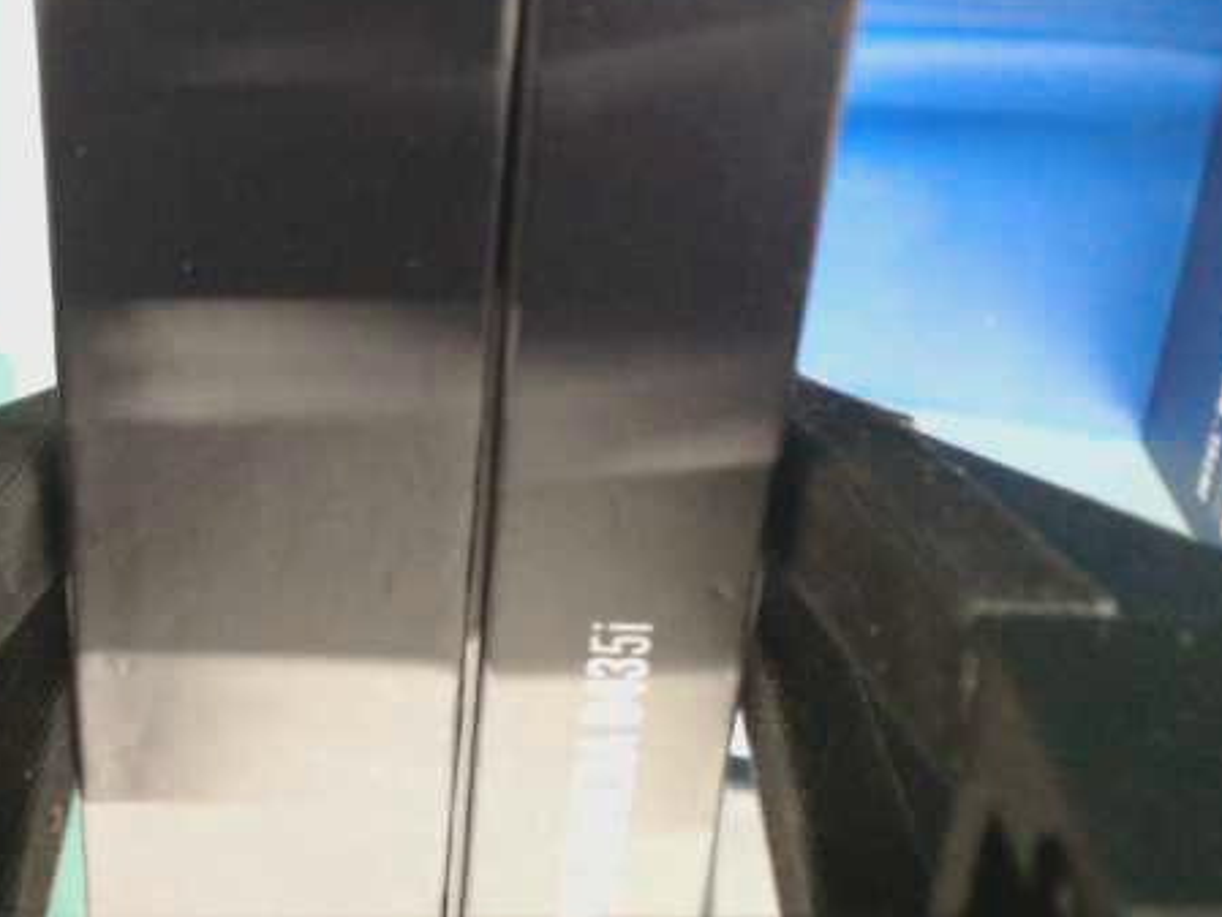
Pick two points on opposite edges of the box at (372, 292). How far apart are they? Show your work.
Real size ≈ 4.6 cm
Edges: (55, 292), (804, 292)
Size in the image = 804 - 55 = 749 px
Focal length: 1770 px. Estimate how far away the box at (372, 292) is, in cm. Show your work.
Depth = focal length × real size / size in the image = 1770 × 4.6 / 749 = 10.9 cm
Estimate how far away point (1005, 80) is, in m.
0.389
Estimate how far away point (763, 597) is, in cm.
13.5
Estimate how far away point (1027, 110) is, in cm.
39.0
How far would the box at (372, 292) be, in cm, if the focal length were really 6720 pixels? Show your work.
Depth = focal length × real size / size in the image = 6720 × 4.6 / 749 = 41.3 cm
